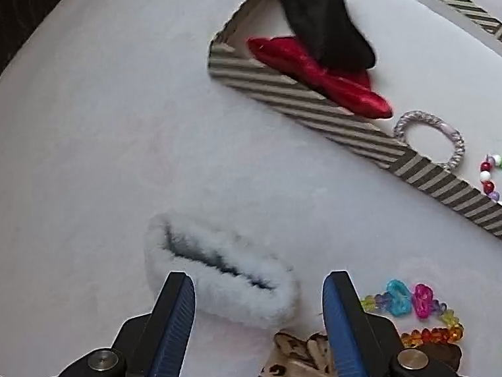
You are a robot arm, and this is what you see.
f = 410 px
Give me the depth of the striped box. (in m) Number only.

0.263

what is distance of the black cloth at column 312, row 2 to the camera
(in m) Number only.

0.291

How far is the white fluffy scrunchie at column 243, row 285 from me, looking through this camera? (in m) Number only.

0.185

How long is the white fluffy scrunchie at column 243, row 285? (in m) Number only.

0.077

Kindly provide the distance between the striped box at column 235, row 68 and the white fluffy scrunchie at column 243, row 285. (in m) Number only.

0.146

